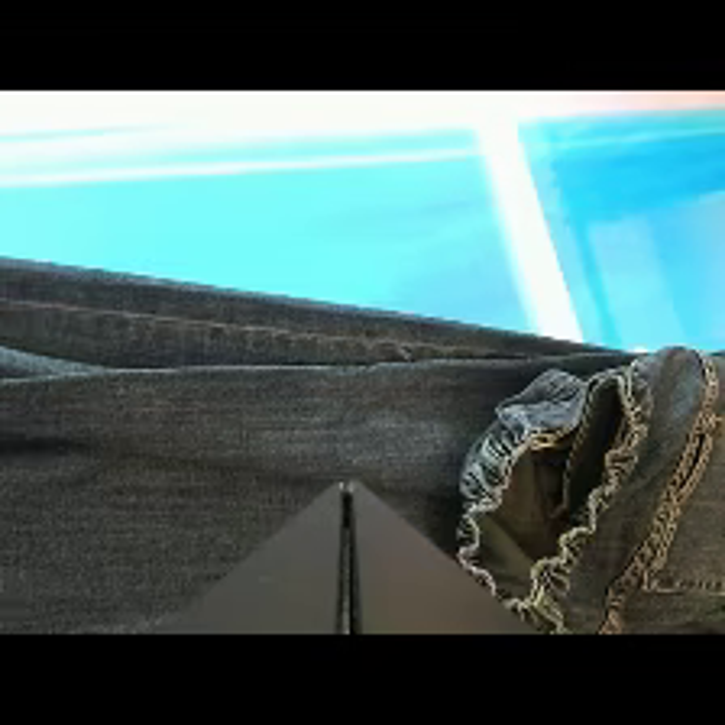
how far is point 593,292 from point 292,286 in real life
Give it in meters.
0.26 m
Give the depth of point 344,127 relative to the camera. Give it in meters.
0.58 m
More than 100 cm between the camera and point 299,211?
No
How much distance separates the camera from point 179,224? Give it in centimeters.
51 cm
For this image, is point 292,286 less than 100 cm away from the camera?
Yes
